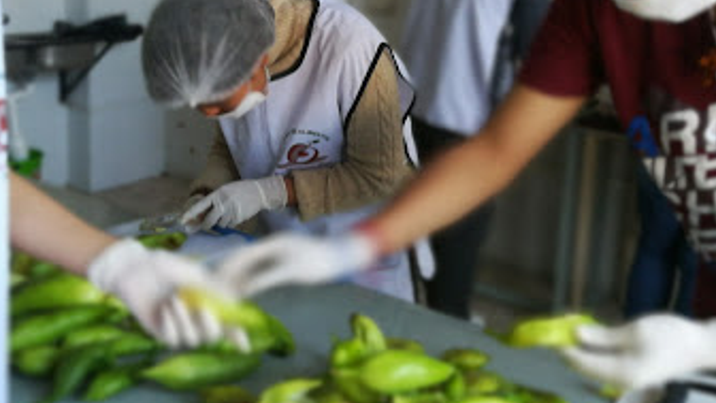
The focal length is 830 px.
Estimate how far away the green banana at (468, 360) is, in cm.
115.6
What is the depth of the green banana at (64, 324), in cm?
114.0
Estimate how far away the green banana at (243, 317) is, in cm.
110.9
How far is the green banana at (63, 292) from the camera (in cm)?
114.4
